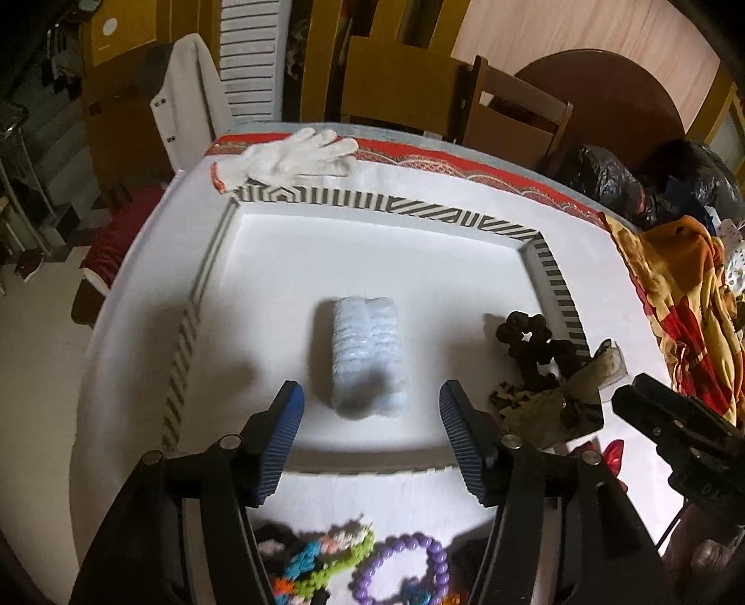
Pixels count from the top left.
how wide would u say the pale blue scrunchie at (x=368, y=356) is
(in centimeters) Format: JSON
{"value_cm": 4.4}
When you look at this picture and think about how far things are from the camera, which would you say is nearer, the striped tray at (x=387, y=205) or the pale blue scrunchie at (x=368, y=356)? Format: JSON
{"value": "pale blue scrunchie"}
